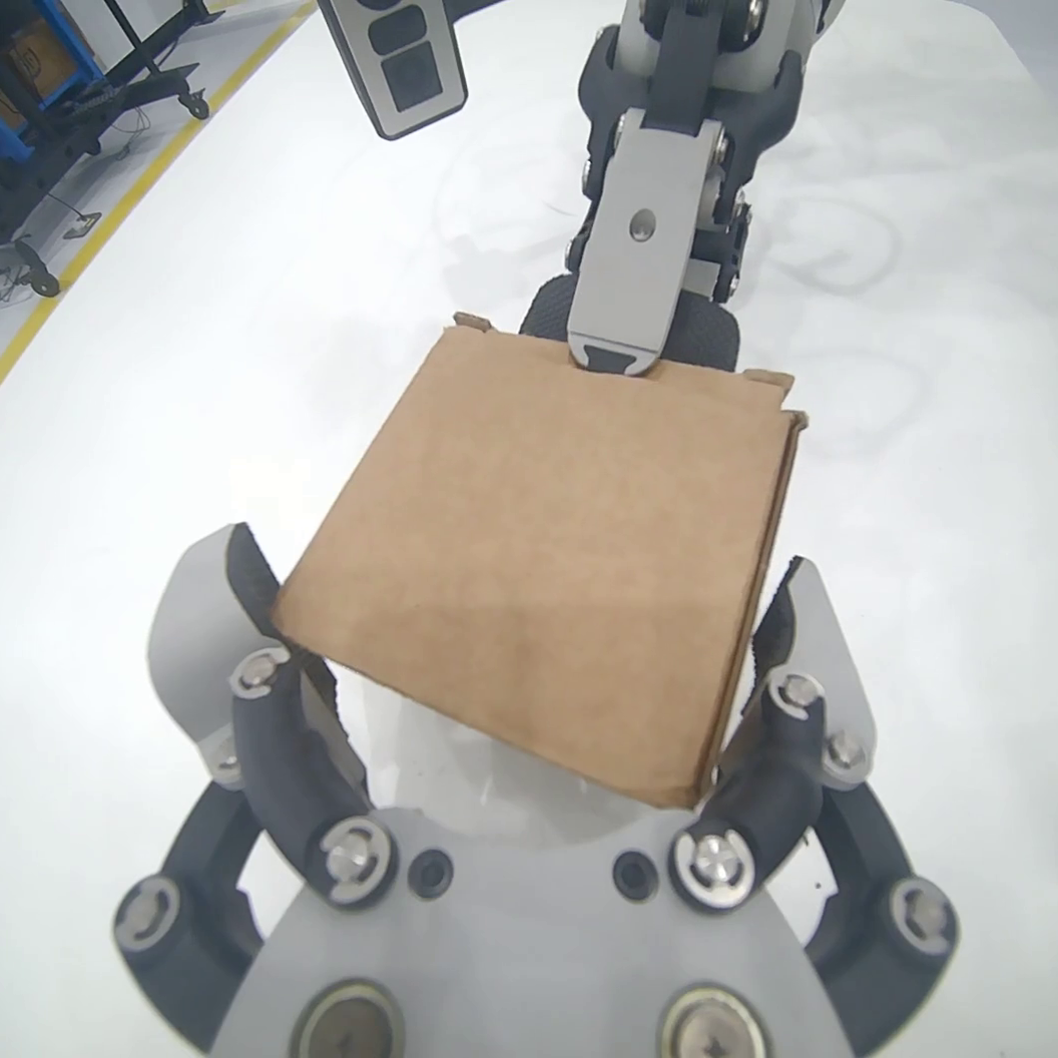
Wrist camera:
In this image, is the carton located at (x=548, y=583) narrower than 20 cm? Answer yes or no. yes
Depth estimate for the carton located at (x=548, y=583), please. approx. 8.7 cm
